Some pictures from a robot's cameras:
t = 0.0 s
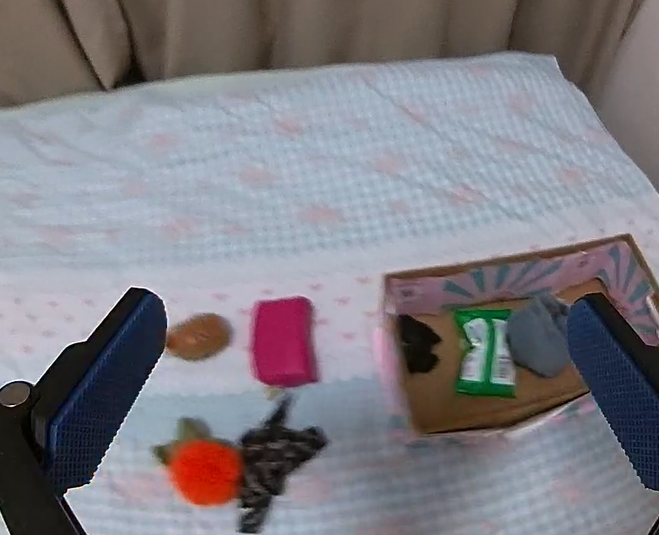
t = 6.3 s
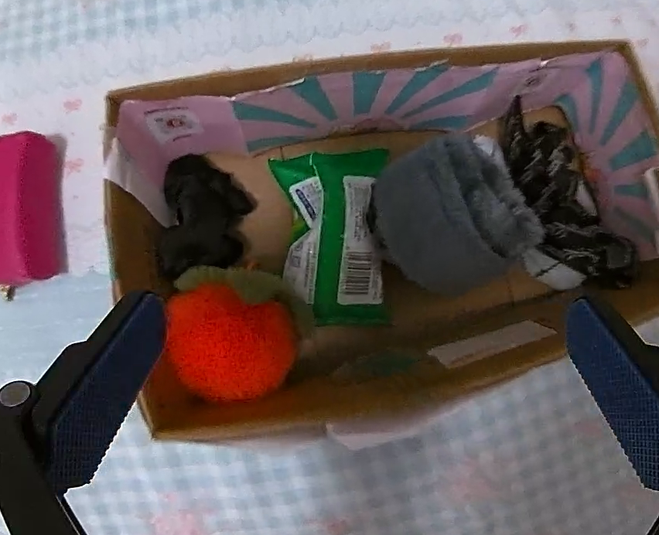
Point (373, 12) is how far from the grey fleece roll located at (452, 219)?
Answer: approx. 23.5 cm
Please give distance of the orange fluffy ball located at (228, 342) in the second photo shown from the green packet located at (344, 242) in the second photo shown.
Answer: approx. 9.4 cm
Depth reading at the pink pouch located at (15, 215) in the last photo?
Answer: approx. 29.0 cm
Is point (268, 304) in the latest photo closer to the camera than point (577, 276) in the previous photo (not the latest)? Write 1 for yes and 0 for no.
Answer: 1
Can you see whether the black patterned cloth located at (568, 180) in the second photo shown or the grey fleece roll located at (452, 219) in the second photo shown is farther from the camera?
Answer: the black patterned cloth
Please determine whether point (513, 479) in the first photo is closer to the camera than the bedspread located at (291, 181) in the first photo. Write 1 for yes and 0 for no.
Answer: 1
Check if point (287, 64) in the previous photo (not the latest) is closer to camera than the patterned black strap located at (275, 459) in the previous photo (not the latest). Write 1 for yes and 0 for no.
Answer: 0
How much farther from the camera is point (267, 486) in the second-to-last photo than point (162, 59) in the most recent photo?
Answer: 12.9 cm
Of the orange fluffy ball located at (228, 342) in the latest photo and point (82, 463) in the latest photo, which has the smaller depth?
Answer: point (82, 463) in the latest photo
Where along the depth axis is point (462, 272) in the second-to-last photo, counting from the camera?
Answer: approx. 51.6 cm
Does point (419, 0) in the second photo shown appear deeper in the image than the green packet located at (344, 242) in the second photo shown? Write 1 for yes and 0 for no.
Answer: 1
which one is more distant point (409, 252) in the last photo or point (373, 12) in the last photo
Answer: point (373, 12) in the last photo
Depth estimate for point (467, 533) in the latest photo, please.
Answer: approx. 33.4 cm
